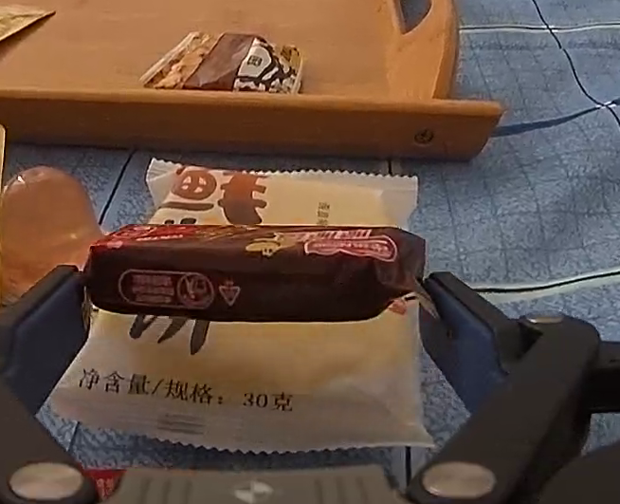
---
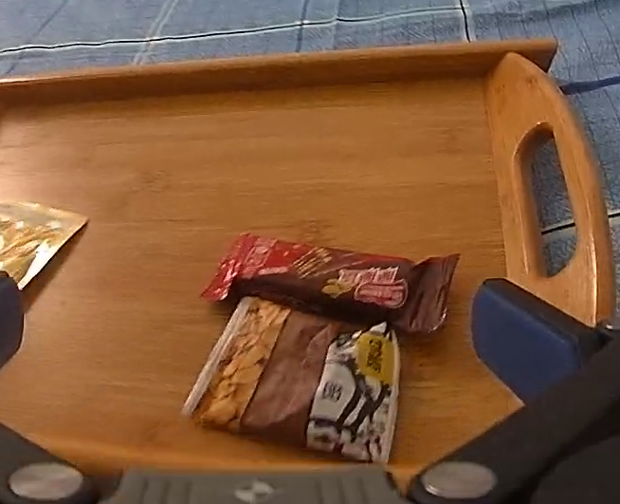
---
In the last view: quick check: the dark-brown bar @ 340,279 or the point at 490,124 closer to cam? dark-brown bar @ 340,279
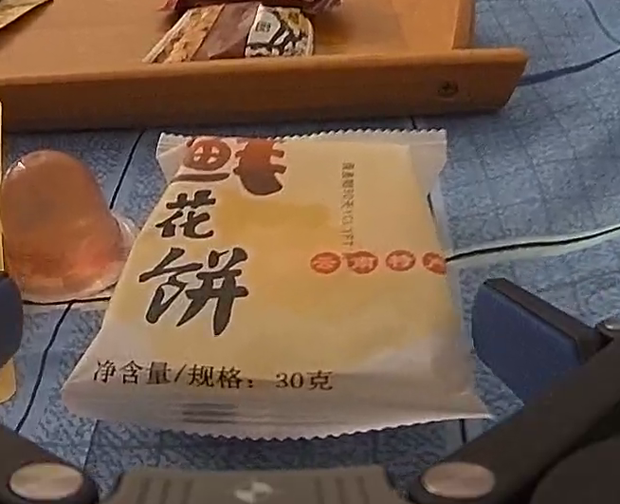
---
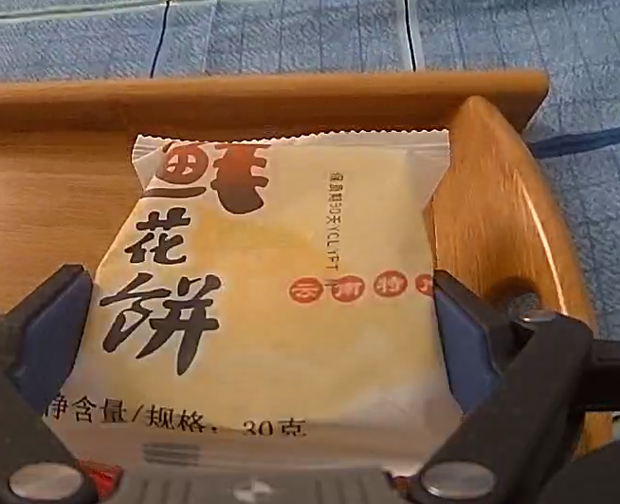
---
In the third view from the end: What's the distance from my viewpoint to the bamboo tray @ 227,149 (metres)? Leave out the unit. 0.353
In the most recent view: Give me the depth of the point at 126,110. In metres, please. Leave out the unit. 0.245
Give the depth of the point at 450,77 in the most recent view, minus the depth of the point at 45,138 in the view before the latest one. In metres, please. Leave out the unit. -0.037
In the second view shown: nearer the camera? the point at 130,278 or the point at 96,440 point at 96,440
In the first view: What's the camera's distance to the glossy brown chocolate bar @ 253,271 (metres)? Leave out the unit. 0.131
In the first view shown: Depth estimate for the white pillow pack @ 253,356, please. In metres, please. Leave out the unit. 0.173
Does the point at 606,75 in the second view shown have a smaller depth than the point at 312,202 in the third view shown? no
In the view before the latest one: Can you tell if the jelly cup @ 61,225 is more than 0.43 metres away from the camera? no
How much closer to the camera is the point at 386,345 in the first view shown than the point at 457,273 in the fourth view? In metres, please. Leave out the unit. 0.028
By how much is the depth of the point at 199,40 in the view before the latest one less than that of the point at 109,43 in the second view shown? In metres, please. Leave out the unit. 0.179
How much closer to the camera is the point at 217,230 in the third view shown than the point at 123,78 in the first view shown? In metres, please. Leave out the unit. 0.139
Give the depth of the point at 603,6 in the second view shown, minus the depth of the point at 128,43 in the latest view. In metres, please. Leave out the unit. 0.108
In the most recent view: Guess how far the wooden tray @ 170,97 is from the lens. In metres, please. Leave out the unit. 0.241
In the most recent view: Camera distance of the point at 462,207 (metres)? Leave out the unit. 0.214
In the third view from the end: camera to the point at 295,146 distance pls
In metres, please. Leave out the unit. 0.347
